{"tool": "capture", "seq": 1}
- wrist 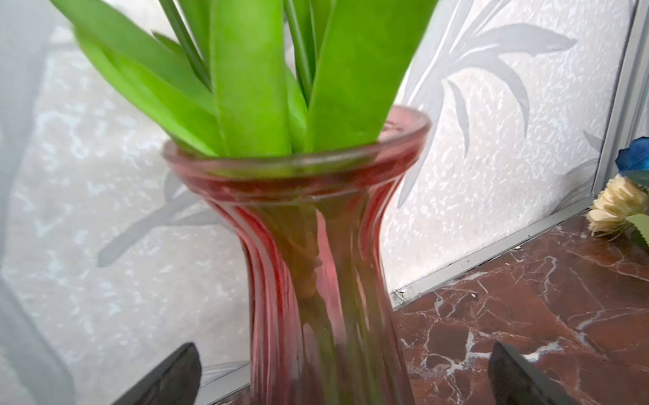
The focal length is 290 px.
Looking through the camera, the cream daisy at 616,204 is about 35.8 cm away.
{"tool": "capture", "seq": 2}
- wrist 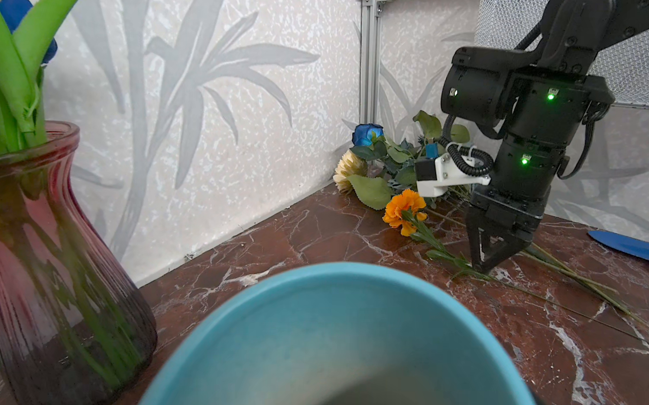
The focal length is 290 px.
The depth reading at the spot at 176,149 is 43.7 cm.
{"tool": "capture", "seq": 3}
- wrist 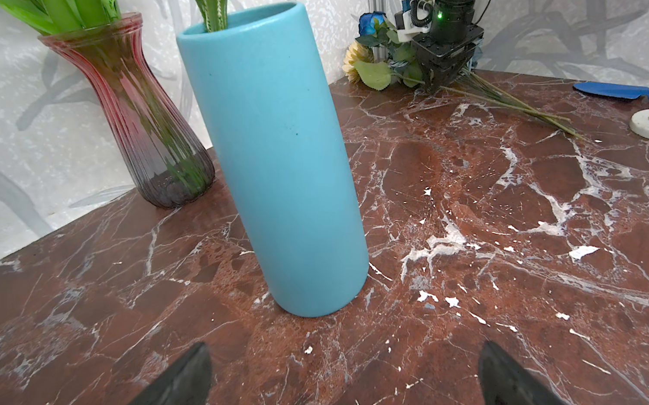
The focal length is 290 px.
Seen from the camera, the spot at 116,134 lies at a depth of 37.9 cm.
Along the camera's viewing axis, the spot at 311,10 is 65.9 cm out.
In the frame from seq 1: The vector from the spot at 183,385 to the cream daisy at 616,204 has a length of 50.5 cm.
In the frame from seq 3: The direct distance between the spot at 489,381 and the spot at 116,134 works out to 44.4 cm.
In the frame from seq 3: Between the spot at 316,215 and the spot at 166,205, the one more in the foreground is the spot at 316,215.
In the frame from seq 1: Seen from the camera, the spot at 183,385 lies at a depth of 9.0 cm.
